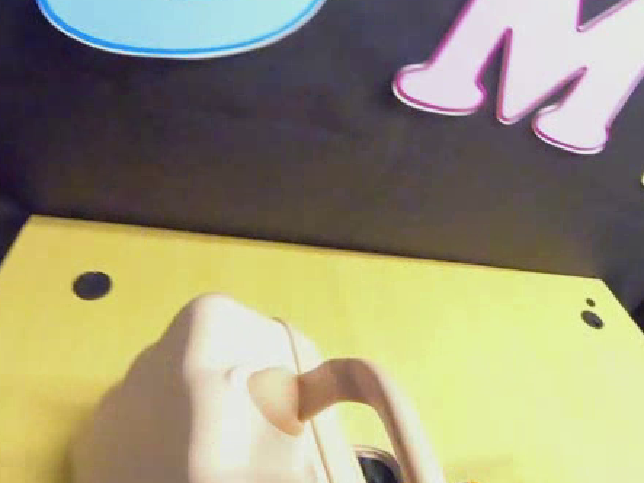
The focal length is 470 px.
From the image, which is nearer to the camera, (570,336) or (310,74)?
(310,74)

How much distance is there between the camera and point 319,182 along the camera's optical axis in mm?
584

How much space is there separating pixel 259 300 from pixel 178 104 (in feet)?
0.99

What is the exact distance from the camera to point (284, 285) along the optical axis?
64.4cm

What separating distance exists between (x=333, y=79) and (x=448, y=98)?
133 mm

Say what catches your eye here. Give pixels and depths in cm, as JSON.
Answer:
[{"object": "lid handle", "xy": [407, 441], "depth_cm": 11.1}]

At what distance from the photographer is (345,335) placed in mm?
596

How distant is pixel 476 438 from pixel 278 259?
0.39m

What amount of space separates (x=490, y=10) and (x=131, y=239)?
57.3 cm

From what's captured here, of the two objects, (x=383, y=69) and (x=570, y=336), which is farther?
(x=570, y=336)

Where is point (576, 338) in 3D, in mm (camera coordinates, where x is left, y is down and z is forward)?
(-427, 186, 686)

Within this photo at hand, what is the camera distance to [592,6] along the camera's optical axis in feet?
1.35

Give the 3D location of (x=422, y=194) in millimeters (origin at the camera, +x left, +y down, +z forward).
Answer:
(-132, -73, 610)

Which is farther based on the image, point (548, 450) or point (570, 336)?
point (570, 336)

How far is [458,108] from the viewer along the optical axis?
50.5cm

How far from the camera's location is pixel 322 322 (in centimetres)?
60.5

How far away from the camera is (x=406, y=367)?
0.57 metres

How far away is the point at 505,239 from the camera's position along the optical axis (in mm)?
684
